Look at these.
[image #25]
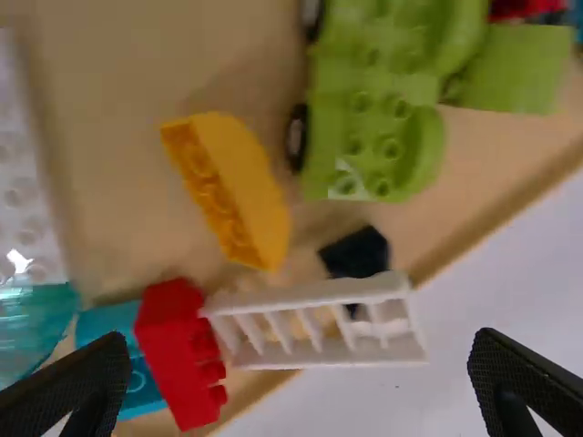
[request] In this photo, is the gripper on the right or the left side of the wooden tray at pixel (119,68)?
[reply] right
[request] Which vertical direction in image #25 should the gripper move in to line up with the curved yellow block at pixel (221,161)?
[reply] up
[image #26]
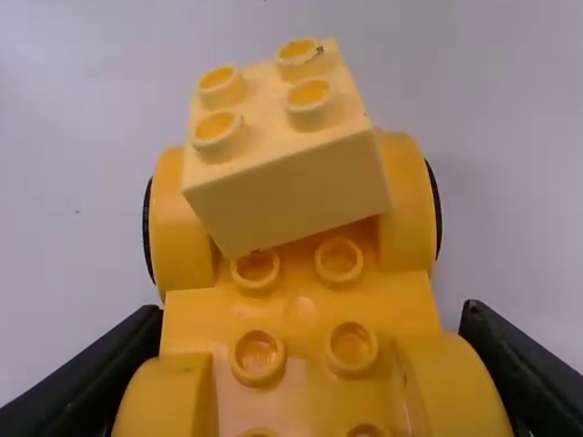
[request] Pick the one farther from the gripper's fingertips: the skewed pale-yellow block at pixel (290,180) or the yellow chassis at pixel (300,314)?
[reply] the skewed pale-yellow block
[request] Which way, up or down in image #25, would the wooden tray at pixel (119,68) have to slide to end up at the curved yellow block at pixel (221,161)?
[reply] down
